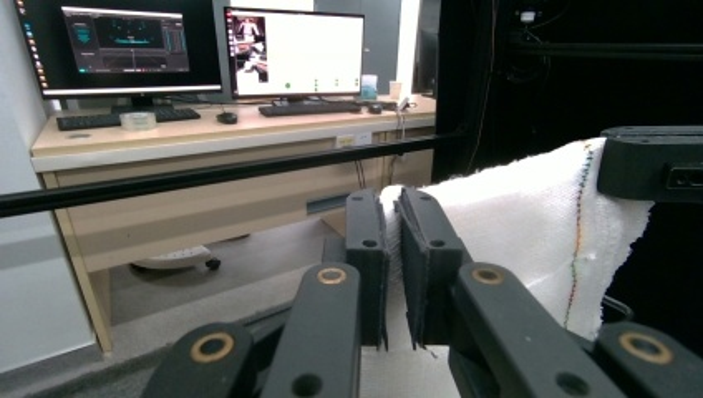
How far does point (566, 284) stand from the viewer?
0.168 m

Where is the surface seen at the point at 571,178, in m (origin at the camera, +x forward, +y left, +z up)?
(0.143, -0.087, 0.008)

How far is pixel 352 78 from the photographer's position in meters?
1.720

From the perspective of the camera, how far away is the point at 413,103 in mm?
1806

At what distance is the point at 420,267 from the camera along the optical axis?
8.0cm

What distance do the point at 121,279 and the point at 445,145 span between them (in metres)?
1.549

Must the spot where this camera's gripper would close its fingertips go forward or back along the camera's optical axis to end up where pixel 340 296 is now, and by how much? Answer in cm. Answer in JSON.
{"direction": "back", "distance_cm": 4.8}

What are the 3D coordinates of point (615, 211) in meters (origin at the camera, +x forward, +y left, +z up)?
(0.155, -0.114, -0.005)

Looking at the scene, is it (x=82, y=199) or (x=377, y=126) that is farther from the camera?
(x=377, y=126)

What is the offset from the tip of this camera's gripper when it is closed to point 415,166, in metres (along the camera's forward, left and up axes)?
(1.610, -0.293, 0.163)

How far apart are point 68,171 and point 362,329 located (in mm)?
1236

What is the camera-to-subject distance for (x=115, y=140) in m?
1.072

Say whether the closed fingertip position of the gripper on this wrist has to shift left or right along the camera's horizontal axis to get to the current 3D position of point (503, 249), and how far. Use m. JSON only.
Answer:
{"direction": "right", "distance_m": 0.048}

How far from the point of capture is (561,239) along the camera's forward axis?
15.4cm

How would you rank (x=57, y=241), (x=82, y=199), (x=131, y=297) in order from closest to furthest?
1. (x=82, y=199)
2. (x=57, y=241)
3. (x=131, y=297)

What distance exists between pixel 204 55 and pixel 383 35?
325.5cm

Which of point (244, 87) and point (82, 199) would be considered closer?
point (82, 199)

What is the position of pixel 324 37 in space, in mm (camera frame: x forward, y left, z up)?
(1586, 124, 716)

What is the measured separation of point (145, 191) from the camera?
84.1 centimetres

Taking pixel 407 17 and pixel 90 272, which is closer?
pixel 90 272

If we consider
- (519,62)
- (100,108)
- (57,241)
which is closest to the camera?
(57,241)

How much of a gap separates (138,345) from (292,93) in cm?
117.5

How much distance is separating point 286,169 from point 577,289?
0.900 meters

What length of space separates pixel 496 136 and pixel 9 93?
59.22 inches

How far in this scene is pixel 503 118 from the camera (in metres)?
1.366

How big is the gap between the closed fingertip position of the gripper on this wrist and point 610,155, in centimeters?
10.2

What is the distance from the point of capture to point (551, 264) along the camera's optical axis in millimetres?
161
